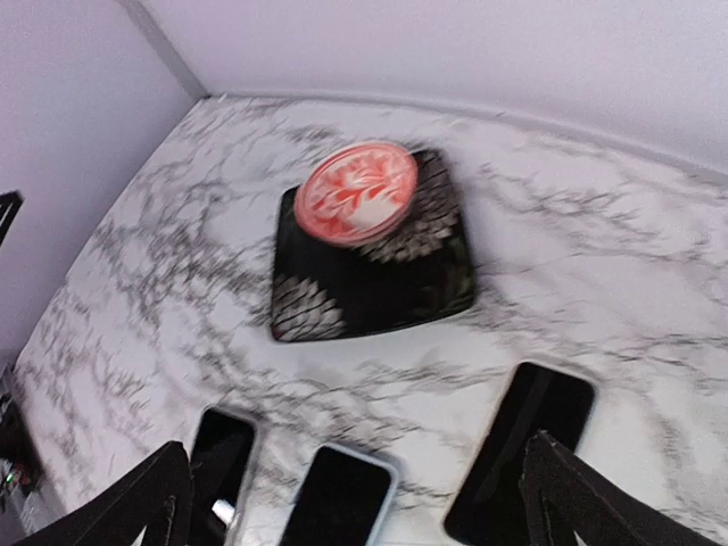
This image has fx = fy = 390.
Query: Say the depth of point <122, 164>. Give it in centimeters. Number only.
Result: 70.1
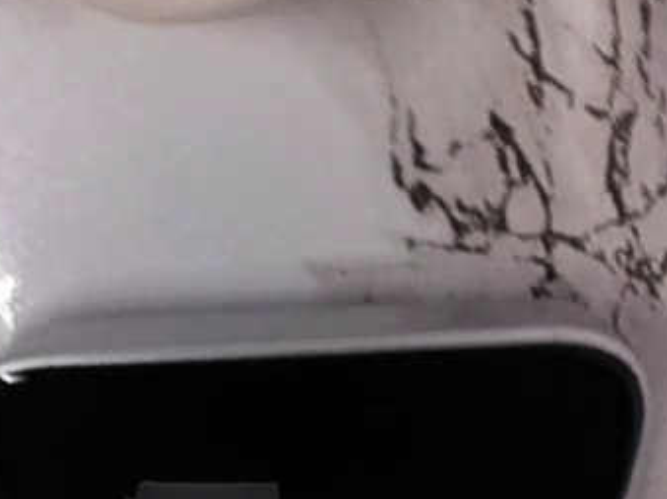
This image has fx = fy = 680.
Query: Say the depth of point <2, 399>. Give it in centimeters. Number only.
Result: 5.9
